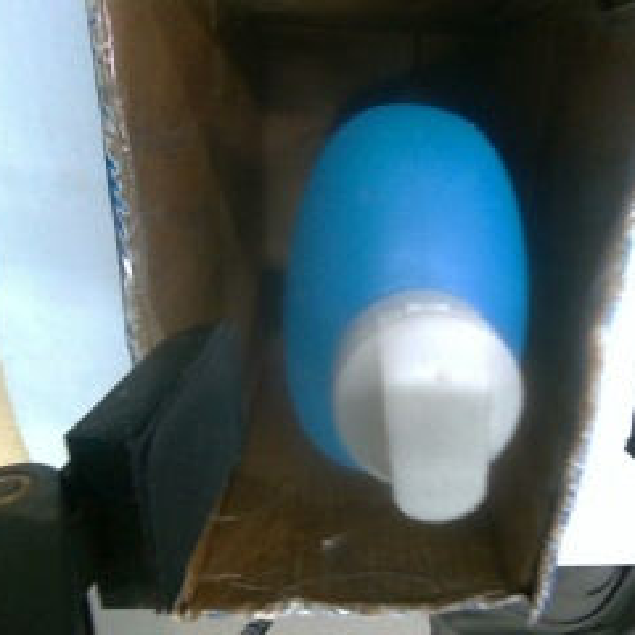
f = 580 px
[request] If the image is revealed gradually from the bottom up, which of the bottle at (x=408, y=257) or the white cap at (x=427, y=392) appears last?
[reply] The bottle.
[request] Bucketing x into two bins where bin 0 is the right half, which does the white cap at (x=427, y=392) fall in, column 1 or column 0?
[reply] Column 0.
